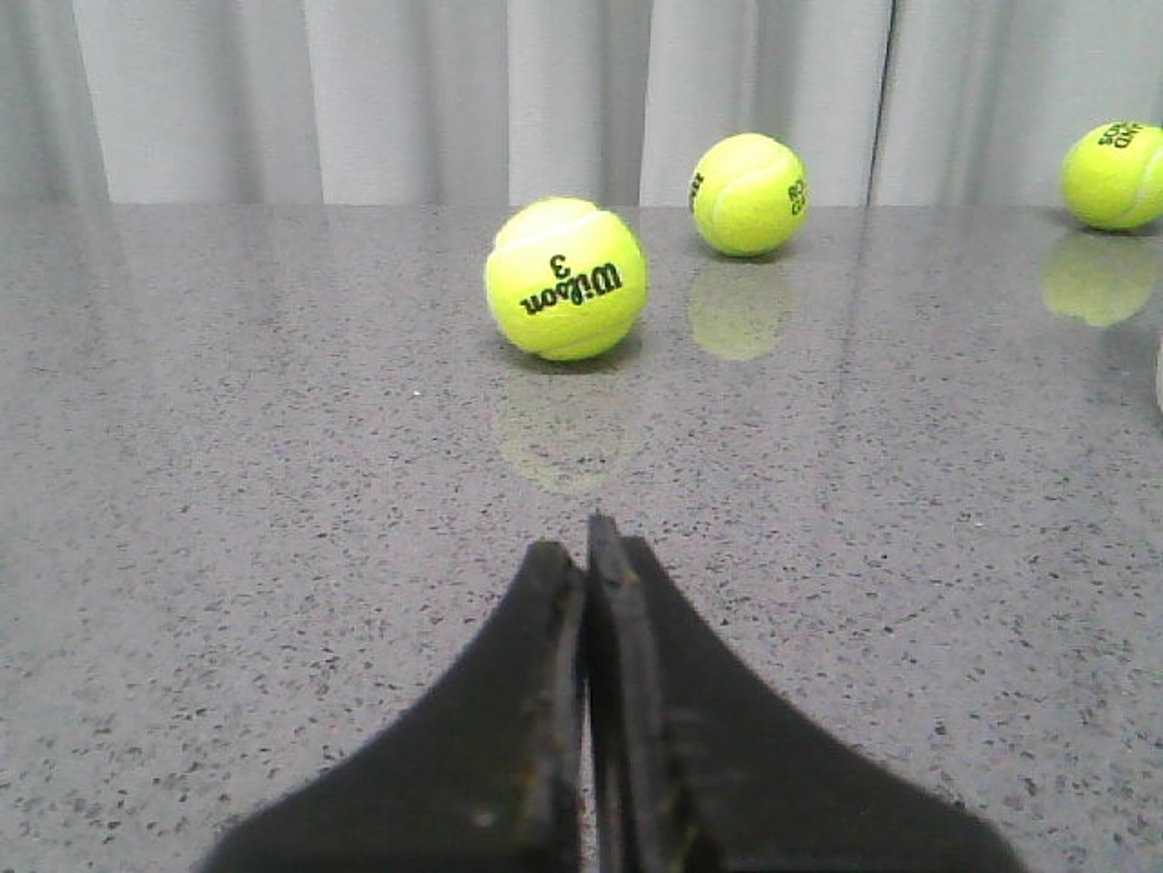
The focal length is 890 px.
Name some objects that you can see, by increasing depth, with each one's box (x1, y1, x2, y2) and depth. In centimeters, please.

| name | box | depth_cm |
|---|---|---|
| yellow tennis ball | [485, 198, 647, 360] | 36.0 |
| yellow tennis ball | [689, 133, 807, 256] | 50.1 |
| yellow tennis ball | [1061, 120, 1163, 229] | 54.3 |

